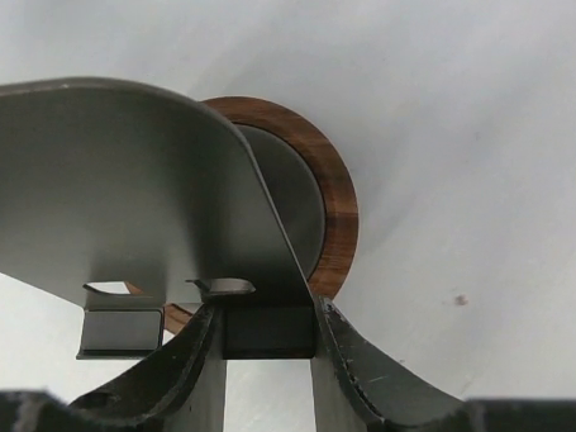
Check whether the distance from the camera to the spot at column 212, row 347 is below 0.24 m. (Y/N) Y
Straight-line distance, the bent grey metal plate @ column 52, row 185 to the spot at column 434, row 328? 0.170 m
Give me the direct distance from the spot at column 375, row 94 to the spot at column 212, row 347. 0.143 m
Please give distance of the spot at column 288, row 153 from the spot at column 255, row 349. 0.073 m
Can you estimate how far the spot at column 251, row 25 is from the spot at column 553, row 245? 0.156 m
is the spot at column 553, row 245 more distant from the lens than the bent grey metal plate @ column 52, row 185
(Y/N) Y
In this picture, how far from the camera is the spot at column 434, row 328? 0.205 m
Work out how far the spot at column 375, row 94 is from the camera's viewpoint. 0.212 m
